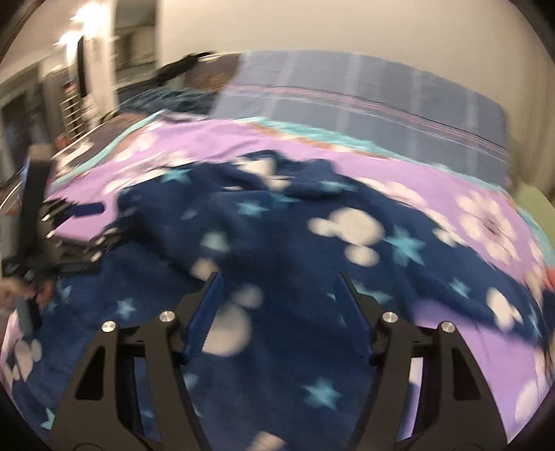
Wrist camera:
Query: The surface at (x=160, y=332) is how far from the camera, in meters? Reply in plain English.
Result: The surface at (x=160, y=332) is at a depth of 0.061 m.
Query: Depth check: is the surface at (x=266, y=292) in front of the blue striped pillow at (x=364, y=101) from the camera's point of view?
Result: Yep.
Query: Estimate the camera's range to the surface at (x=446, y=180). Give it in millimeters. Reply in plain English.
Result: The depth of the surface at (x=446, y=180) is 444 mm.
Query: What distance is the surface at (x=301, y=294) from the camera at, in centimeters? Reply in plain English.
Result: The camera is separated from the surface at (x=301, y=294) by 19.6 cm.
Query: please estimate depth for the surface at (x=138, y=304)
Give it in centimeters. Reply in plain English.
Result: The depth of the surface at (x=138, y=304) is 16.8 cm.
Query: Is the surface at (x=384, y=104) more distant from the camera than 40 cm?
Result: Yep.
